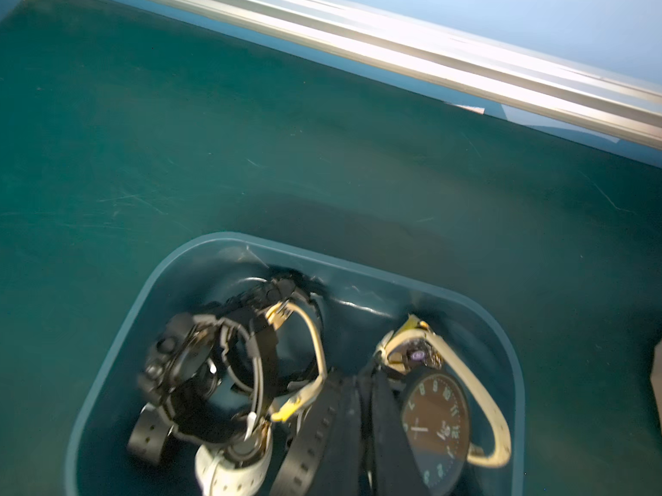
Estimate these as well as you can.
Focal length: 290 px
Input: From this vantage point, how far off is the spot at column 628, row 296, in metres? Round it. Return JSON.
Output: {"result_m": 0.24}
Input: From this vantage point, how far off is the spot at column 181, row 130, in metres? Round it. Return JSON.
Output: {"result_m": 0.33}
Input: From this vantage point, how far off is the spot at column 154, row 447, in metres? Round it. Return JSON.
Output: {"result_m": 0.18}
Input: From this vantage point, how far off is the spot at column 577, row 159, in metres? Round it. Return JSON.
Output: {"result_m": 0.28}
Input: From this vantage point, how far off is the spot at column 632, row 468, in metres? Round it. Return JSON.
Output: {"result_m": 0.20}
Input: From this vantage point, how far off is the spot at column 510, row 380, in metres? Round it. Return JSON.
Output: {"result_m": 0.18}
